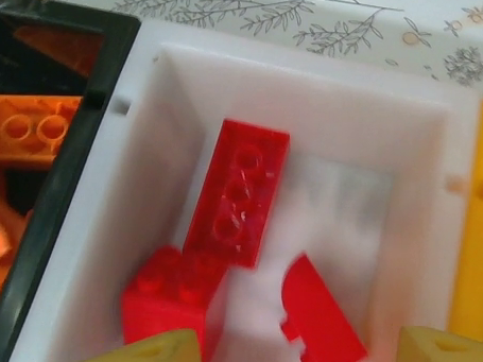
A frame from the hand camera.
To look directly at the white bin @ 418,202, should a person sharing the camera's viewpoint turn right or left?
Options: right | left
right
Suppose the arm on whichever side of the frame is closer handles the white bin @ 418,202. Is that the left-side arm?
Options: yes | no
no
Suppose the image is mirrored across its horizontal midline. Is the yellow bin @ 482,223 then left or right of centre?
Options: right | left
right
